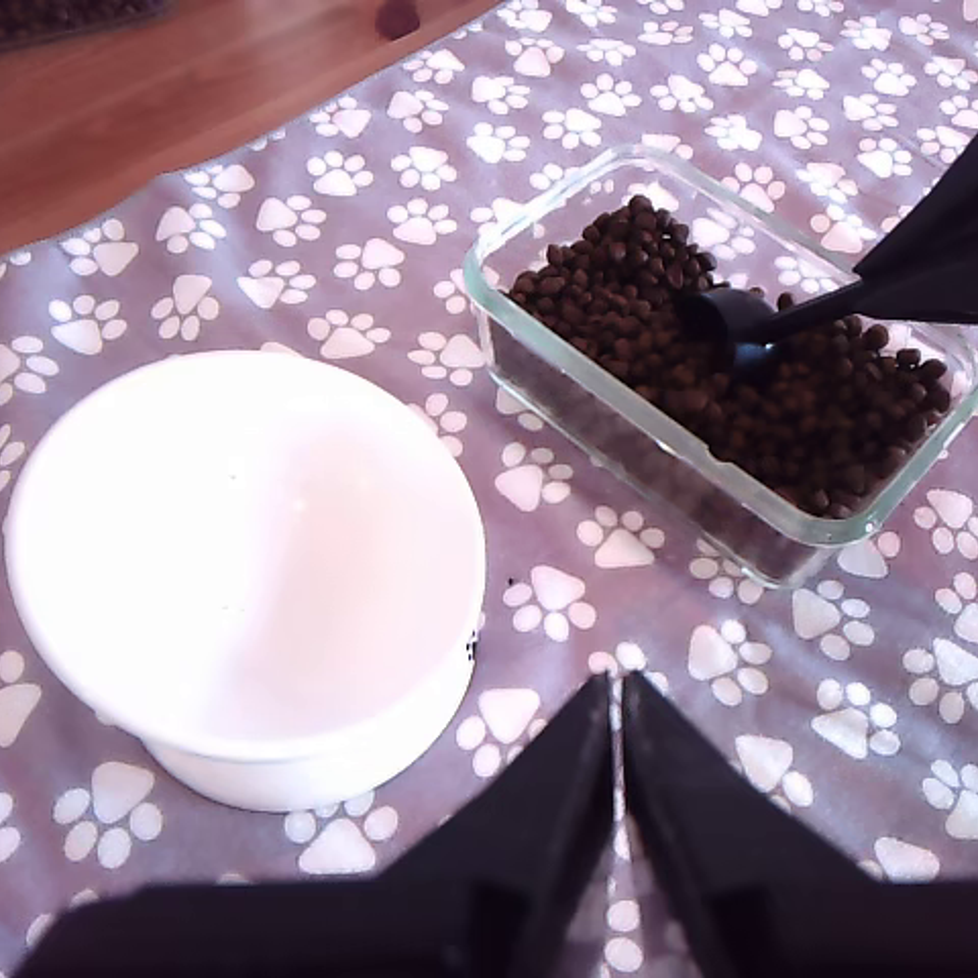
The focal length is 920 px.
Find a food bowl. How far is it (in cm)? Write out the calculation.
Pixel: (247, 538)
Endpoints: (69, 411), (449, 720)
Apparent size = sqrt((449 - 69)^2 + (720 - 411)^2) = 490 px
Actual size ≈ 15.0 cm
Depth = focal length * actual size / apparent size = 920 * 15.0 / 490 = 28.2 cm
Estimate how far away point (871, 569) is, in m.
0.367
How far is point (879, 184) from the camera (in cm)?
49.6
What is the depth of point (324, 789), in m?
0.290
